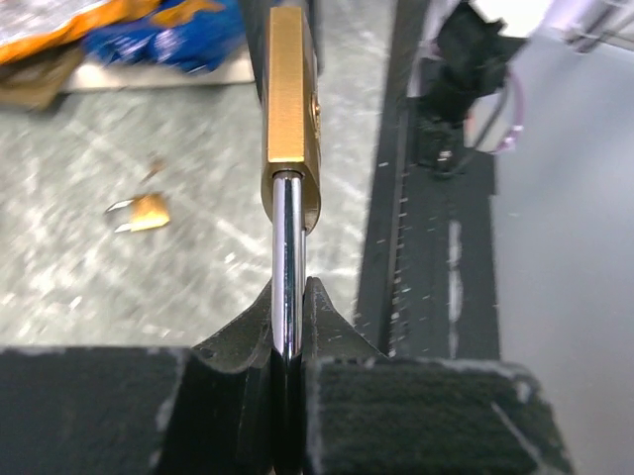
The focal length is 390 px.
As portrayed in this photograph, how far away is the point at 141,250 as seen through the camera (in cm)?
37.8

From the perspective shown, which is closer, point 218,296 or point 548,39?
point 218,296

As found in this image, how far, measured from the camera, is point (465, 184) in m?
0.483

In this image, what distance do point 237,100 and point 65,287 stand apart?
285mm

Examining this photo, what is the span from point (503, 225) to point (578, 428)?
0.225m

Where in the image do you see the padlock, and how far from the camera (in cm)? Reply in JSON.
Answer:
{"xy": [289, 99], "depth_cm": 9.2}

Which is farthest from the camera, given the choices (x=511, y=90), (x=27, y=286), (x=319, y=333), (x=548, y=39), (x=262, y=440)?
(x=548, y=39)

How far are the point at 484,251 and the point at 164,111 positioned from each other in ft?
1.338

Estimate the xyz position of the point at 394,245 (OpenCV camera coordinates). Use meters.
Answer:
(0.088, 0.007, 0.434)

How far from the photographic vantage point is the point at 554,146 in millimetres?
543

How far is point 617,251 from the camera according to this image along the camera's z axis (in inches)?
18.96

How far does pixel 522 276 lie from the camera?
1.442 ft

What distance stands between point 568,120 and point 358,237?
1.326 feet

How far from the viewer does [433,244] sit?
1.437ft

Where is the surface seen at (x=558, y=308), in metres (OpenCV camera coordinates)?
(0.272, 0.077, 0.430)

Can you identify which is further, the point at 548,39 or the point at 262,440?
the point at 548,39

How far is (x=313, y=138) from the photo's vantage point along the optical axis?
10.6 centimetres

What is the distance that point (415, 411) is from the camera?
31mm
